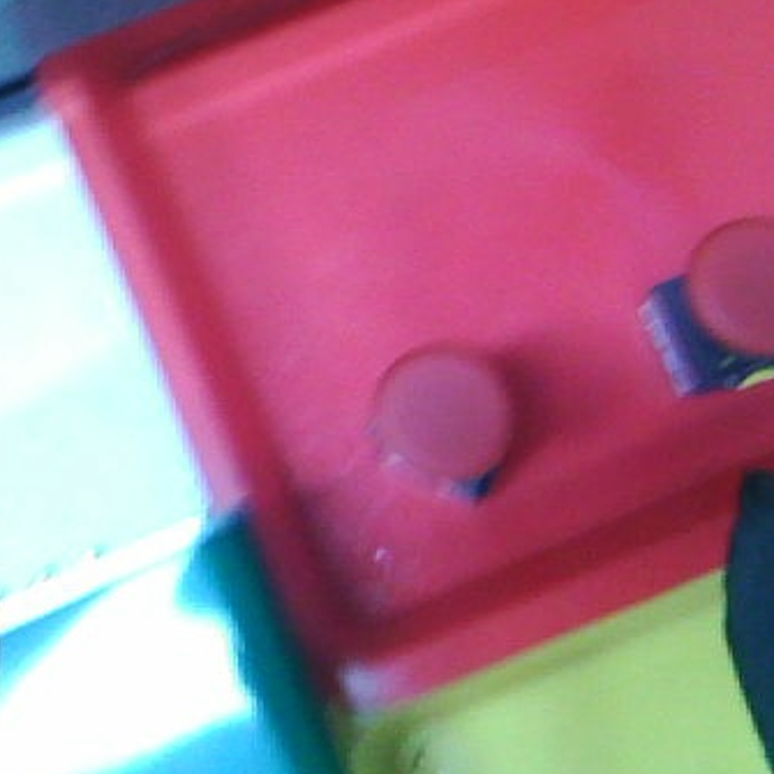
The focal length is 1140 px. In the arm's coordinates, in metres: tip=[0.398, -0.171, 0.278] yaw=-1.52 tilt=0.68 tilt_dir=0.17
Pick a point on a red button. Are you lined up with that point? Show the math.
Red button: at (761, 280)
Spot straight below the gripper: (455, 614)
Offset right in the picture ≈ 0.085 m
Offset up in the picture ≈ 0.081 m
Picture right, in the arm's axes = (cos(yaw), sin(yaw)) = (cos(-1.52), sin(-1.52)) = (0.051, -0.999)
Picture up, in the arm's axes = (-sin(yaw), cos(yaw)) = (0.999, 0.051)
Move = offset right × picture right + offset up × picture up = 0.085 × (0.051, -0.999) + 0.081 × (0.999, 0.051) = (0.085, -0.081) m
New position = tip + move = (0.398, -0.171) + (0.085, -0.081) = (0.483, -0.252) m
Distance to move = √(0.085² + (-0.081)²) = 0.117 m
Lined up (within 0.02 m)? 0.117 ≥ 0.02, so no
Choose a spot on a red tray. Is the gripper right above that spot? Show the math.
Red tray: at (463, 130)
Spot straight below the gripper: (455, 614)
Offset right in the picture ≈ 0.010 m
Offset up in the picture ≈ 0.163 m
Picture right, in the arm's axes = (cos(yaw), sin(yaw)) = (cos(-1.52), sin(-1.52)) = (0.051, -0.999)
Picture up, in the arm's axes = (-sin(yaw), cos(yaw)) = (0.999, 0.051)
Move = offset right × picture right + offset up × picture up = 0.010 × (0.051, -0.999) + 0.163 × (0.999, 0.051) = (0.163, -0.002) m
New position = tip + move = (0.398, -0.171) + (0.163, -0.002) = (0.561, -0.173) m
Distance to move = √(0.163² + (-0.002)²) = 0.163 m
Lined up (within 0.02 m)? 0.163 ≥ 0.02, so no
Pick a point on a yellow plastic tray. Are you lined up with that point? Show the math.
Yellow plastic tray: at (613, 731)
Spot straight below the gripper: (455, 614)
Offset right in the picture ≈ 0.045 m
Offset up in the picture ≈ -0.033 m
Picture right, in the arm's axes = (cos(yaw), sin(yaw)) = (cos(-1.52), sin(-1.52)) = (0.051, -0.999)
Picture up, in the arm's axes = (-sin(yaw), cos(yaw)) = (0.999, 0.051)
Move = offset right × picture right + offset up × picture up = 0.045 × (0.051, -0.999) + (-0.033) × (0.999, 0.051) = (-0.031, -0.047) m
New position = tip + move = (0.398, -0.171) + (-0.031, -0.047) = (0.367, -0.218) m
Distance to move = √((-0.031)² + (-0.047)²) = 0.056 m
Lined up (within 0.02 m)? 0.056 ≥ 0.02, so no
